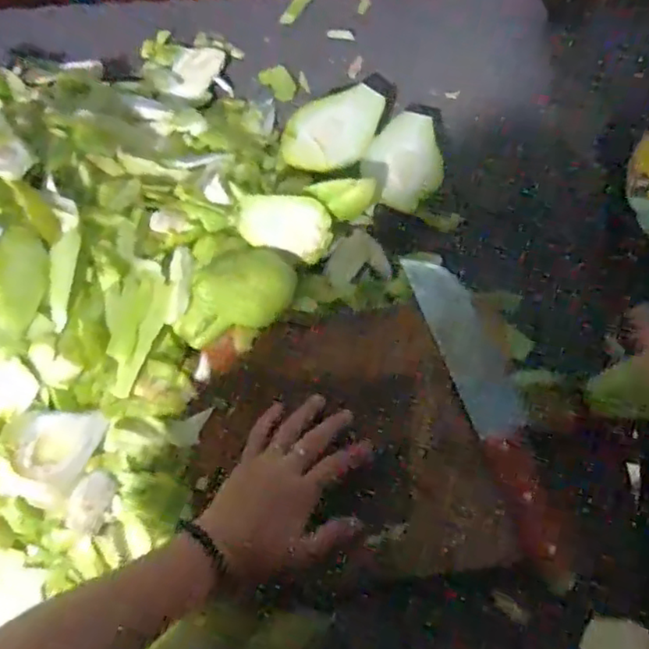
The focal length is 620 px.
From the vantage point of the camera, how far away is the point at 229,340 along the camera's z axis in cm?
56.9

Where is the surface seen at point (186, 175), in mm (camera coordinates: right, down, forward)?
(-133, -144, 599)

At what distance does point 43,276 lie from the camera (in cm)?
51.5

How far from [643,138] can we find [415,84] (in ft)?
0.802

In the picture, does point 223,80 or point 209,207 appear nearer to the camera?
point 209,207

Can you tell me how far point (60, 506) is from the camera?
1.673ft

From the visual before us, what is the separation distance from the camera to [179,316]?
550mm

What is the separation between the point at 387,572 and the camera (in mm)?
512

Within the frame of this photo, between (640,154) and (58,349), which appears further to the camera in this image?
(640,154)

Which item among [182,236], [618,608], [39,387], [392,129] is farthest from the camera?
[392,129]

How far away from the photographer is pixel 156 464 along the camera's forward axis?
53.9cm

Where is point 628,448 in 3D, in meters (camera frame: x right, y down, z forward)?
(0.245, 0.100, 0.501)

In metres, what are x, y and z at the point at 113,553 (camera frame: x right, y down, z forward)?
(-0.177, 0.192, 0.520)

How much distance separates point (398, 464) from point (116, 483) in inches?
9.46

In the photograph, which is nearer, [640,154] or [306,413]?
[306,413]

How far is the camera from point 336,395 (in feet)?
1.762

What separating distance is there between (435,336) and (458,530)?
6.71 inches

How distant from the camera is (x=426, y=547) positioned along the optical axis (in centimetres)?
51.7

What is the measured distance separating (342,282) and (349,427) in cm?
14.7

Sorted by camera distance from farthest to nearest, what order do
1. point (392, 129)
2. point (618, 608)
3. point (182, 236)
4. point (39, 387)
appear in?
point (392, 129), point (182, 236), point (39, 387), point (618, 608)

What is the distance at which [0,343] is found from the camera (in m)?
0.505

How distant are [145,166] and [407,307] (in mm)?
284

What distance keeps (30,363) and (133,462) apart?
12.0cm
